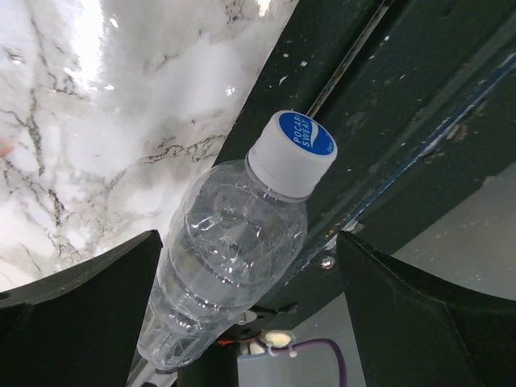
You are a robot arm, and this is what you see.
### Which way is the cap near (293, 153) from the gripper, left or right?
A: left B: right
B

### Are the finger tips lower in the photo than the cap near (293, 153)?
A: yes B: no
A

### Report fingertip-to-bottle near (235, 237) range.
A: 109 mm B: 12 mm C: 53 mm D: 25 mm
D

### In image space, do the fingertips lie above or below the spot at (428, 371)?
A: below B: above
B

